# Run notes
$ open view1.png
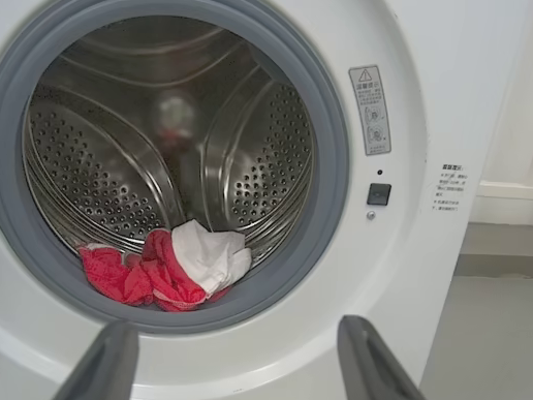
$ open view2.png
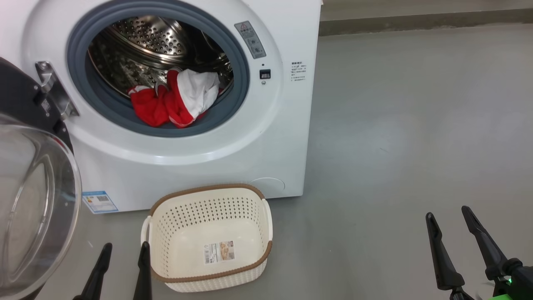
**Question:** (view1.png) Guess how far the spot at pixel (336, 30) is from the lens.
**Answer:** 43.8 centimeters

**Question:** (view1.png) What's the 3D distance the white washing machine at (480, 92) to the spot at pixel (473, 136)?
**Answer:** 3.9 centimeters

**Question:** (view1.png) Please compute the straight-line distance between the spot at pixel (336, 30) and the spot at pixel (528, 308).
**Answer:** 106.2 centimeters

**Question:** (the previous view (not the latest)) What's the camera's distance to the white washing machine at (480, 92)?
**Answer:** 46.0 centimeters

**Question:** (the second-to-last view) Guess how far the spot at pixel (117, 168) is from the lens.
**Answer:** 80.5 centimeters

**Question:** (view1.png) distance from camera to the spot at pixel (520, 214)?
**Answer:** 162.3 centimeters

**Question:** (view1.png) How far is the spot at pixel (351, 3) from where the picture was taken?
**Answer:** 42.9 centimeters

